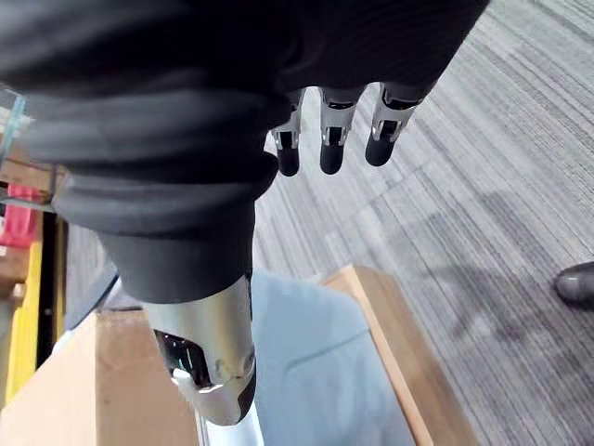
Input: Which one is deeper in the image, the point at (192, 386) or the point at (107, 150)?
Output: I think the point at (192, 386).
Input: Guess how far the point at (580, 360) is from the lens.
Output: The camera is 40.5 cm from the point at (580, 360).
Input: In the actual world, the point at (394, 378) is how far from the point at (580, 360)?
Output: They're about 27.3 cm apart.
Input: depth from camera for the point at (394, 378)
Output: 42.6 cm or so.
Input: Quick one: depth of the point at (364, 300)?
Output: The depth is 48.5 cm.
Input: What depth does the camera see the point at (485, 106) at?
Output: It's 55.1 cm away.
Input: From the camera, how far is the point at (189, 360)?
Output: Approximately 6.6 cm.
Input: The point at (107, 150) and the point at (189, 360): distance?
Output: Close to 4.8 cm.
